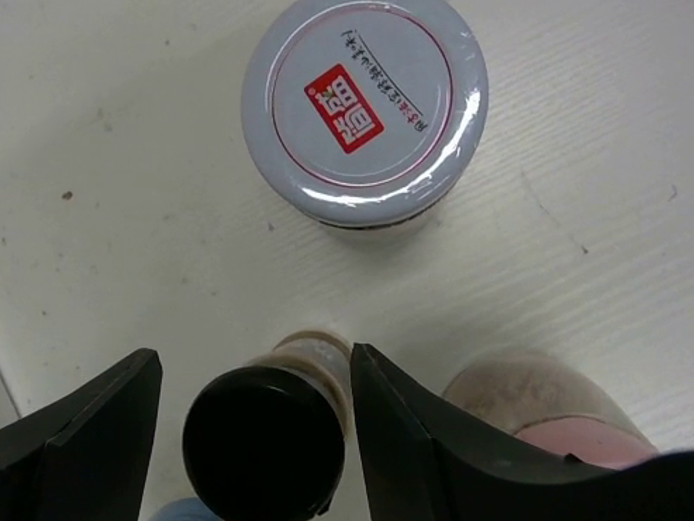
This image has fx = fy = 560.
Give me the side offset to the round cap at 365,92, measured from the fingertips. Measure in mm. Answer in a sentence.
The left-right offset of the round cap at 365,92 with respect to the end effector is 28 mm to the right.
What's the depth of the round cap at 365,92 in this frame, in mm? Tell me briefly.
The depth of the round cap at 365,92 is 136 mm.
